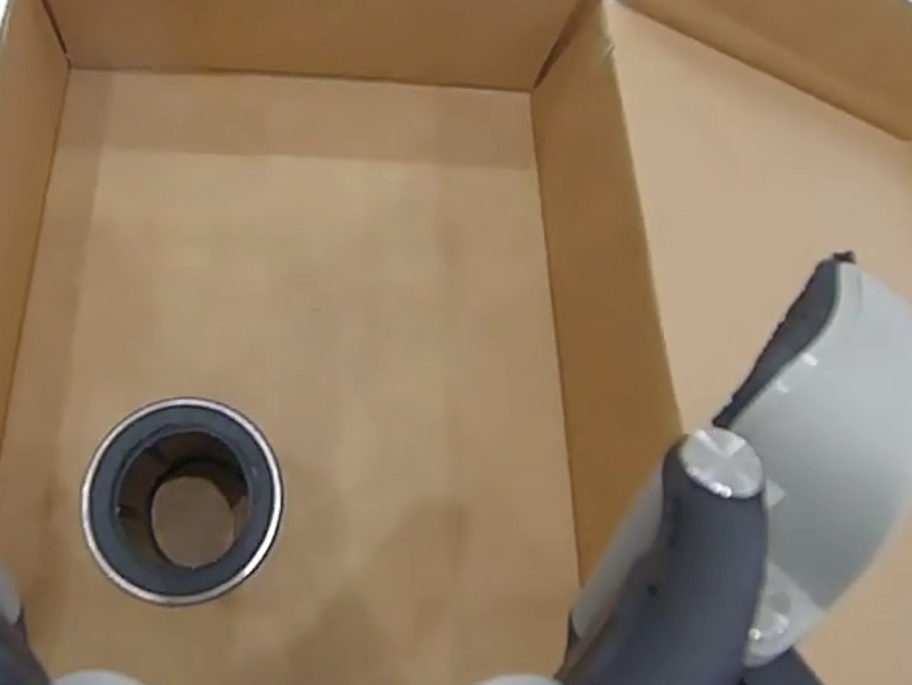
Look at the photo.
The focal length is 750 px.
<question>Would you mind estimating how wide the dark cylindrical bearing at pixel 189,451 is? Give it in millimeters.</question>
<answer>50 millimetres</answer>
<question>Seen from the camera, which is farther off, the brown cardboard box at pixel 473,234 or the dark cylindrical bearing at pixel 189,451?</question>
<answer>The brown cardboard box</answer>
